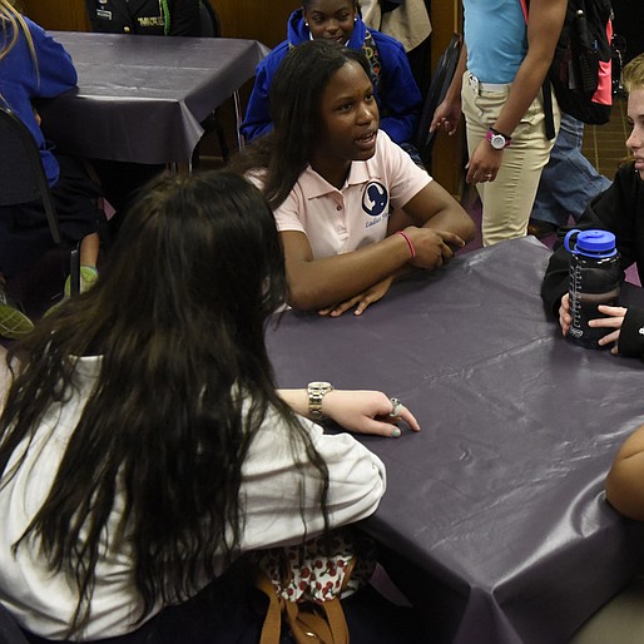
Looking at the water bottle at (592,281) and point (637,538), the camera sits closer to point (637,538).
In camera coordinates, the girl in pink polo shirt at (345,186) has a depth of 3.05 meters.
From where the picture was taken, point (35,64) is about 3.80 meters away.
